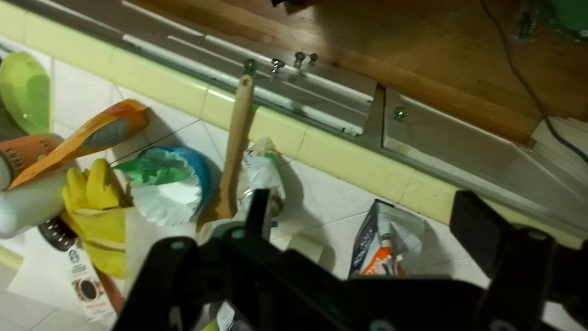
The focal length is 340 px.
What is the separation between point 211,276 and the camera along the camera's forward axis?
113 mm

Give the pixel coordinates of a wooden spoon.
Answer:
(236, 146)

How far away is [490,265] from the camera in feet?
0.422

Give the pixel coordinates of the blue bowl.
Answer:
[205,170]

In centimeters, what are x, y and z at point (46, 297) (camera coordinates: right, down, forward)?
(-49.7, 25.9, 66.9)

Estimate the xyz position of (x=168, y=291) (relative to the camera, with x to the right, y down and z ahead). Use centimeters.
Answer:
(-3.3, 3.2, 8.8)

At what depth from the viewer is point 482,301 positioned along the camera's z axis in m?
0.077

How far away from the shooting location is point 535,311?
75 millimetres

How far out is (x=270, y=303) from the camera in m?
0.097

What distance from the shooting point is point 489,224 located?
5.08 inches

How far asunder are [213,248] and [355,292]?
55mm

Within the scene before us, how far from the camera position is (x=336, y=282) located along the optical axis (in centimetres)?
8.6

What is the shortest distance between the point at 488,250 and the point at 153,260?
0.120 metres

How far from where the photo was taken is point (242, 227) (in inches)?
4.72
